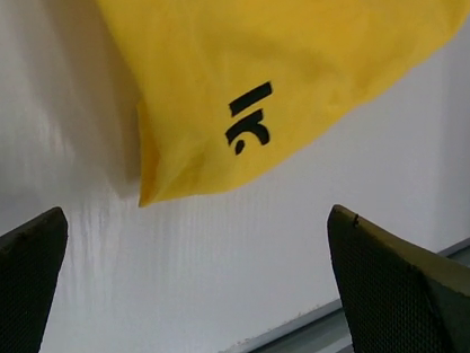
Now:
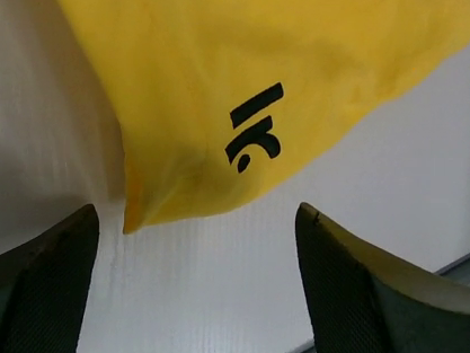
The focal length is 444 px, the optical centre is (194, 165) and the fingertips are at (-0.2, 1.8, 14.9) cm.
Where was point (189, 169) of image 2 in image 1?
[196, 149]
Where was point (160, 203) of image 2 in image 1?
[171, 179]
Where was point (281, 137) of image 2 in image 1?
[270, 127]
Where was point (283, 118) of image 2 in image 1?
[272, 112]
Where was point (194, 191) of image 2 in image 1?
[199, 169]
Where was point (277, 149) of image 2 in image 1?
[267, 138]
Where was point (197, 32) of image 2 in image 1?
[204, 37]
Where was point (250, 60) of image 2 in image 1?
[247, 62]
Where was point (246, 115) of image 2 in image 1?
[242, 107]
